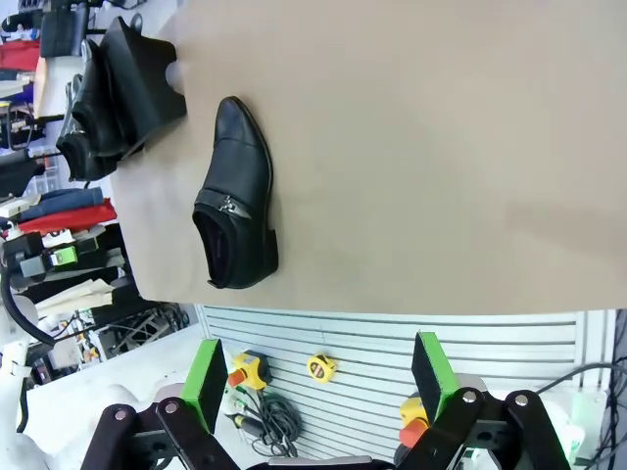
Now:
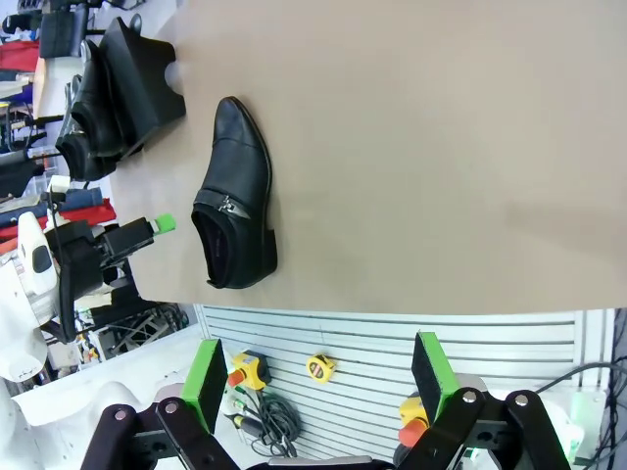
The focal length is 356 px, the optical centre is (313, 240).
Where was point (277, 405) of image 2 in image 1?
[278, 405]
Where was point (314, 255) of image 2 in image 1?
[316, 255]
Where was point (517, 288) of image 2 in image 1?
[519, 288]
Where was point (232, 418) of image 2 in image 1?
[233, 418]
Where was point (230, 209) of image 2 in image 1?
[231, 209]
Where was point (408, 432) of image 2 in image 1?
[408, 432]
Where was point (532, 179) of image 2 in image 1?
[534, 180]
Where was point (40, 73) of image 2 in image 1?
[41, 73]
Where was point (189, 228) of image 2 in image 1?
[190, 228]
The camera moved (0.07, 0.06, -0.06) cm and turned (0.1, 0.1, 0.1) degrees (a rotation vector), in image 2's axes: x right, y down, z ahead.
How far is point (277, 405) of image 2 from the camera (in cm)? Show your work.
Match in image 1: (278, 405)
Lens distortion: too large to triangulate
Estimated depth ~ 86.7 cm
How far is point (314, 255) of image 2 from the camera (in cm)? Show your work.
Match in image 1: (316, 255)
Lens distortion: small
Corrected for the turn = (316, 255) rotated by (-0.1, -0.1, -0.1) degrees = (315, 256)
Shift in x = 315 - 314 = 1 px, too small to triangulate
Estimated depth ~ 47.7 cm
